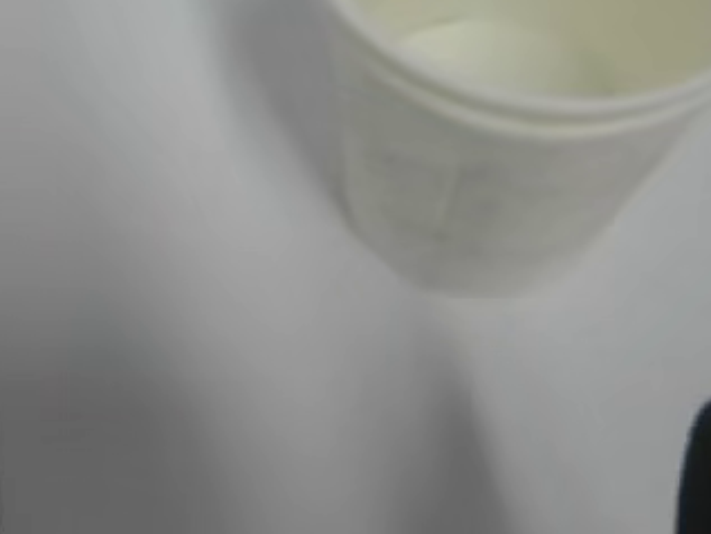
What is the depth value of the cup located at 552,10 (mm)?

219 mm.

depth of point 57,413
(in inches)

7.9 in.

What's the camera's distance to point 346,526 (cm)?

19.4 cm.

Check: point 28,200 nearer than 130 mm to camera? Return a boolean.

False

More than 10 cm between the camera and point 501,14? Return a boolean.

True

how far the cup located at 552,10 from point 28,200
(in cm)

11.2 cm.

